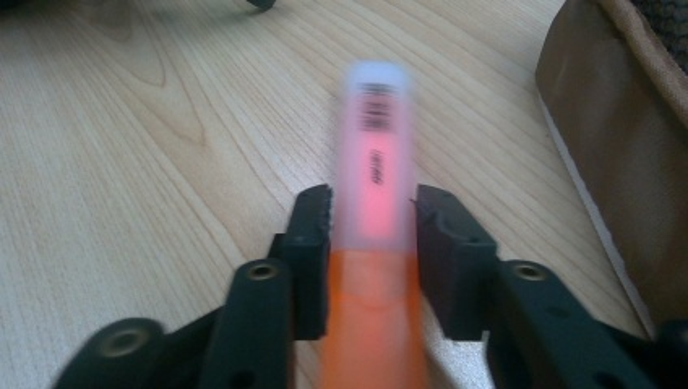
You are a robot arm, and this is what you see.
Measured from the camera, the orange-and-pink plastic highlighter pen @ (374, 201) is 3.7 inches away.
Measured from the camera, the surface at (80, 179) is 4.9 inches away.
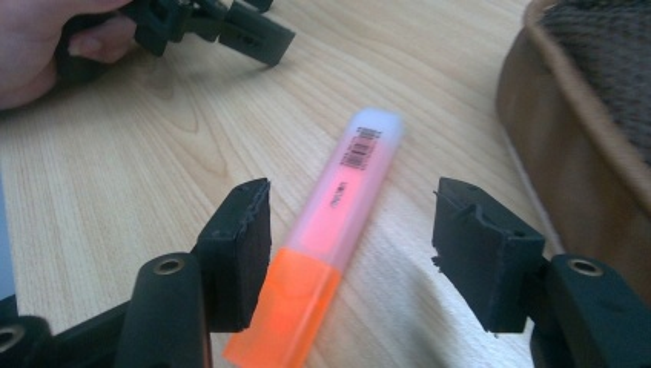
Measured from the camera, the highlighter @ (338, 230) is 5.0 inches away.
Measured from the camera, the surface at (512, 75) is 5.7 inches away.
